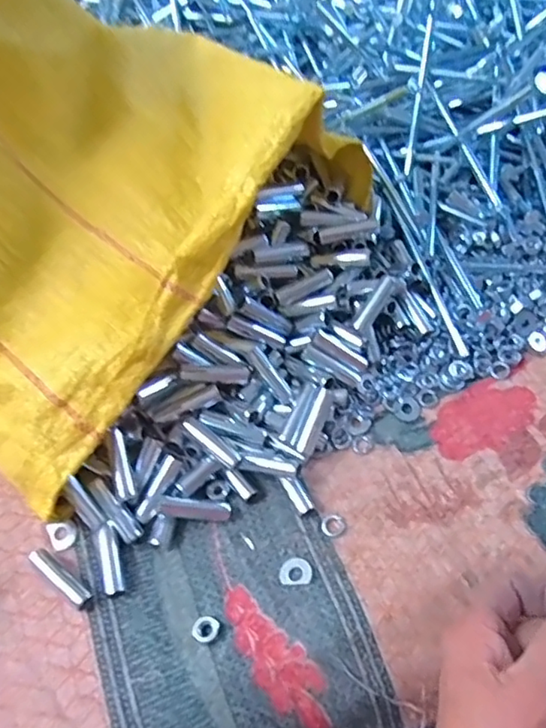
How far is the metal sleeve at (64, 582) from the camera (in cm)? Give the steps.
Edge pixels: (33, 551), (87, 603)
Physical size ≈ 4.2 cm
Apparent size = sqrt((87 - 33)^2 + (603 - 551)^2) = 75 px
Focal length ≈ 600 px
Distance = focal length * physical size / apparent size = 600 * 4.2 / 75 = 33.6 cm
